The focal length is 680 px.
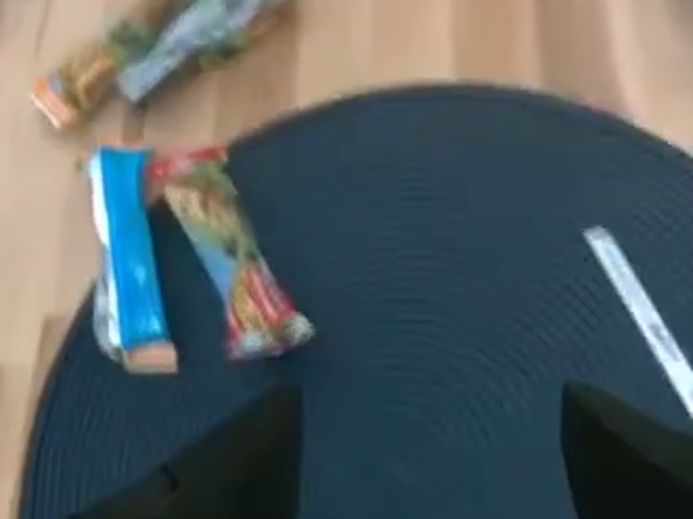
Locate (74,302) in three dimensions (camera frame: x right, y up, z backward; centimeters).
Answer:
(-14.4, -2.3, -36.1)

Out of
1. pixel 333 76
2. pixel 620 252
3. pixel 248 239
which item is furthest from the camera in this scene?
pixel 333 76

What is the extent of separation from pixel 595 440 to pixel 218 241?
0.263 m

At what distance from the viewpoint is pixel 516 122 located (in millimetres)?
335

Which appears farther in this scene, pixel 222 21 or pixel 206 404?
pixel 222 21

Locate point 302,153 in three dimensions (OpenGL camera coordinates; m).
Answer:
(-0.023, 0.055, -0.359)

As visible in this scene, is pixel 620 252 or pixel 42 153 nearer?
pixel 620 252

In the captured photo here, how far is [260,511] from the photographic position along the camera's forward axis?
0.077 m

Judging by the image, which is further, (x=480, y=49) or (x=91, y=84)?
(x=91, y=84)

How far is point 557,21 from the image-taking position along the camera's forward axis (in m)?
0.352

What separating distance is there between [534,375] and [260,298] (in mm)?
127

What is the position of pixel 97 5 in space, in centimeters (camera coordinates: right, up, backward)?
(-15.7, 16.1, -44.0)

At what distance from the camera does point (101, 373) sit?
0.340m

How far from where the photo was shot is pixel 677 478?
7.0 centimetres

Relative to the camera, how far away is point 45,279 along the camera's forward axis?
371 mm

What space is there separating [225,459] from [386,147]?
0.286m

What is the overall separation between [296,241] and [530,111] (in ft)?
0.436

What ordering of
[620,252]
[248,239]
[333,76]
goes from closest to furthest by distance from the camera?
[620,252] < [248,239] < [333,76]

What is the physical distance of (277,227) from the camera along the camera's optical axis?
1.137 feet

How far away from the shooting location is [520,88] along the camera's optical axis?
34.2 centimetres

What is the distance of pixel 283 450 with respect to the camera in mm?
87

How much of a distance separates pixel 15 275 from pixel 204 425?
14.8 centimetres

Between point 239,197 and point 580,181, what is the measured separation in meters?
0.171
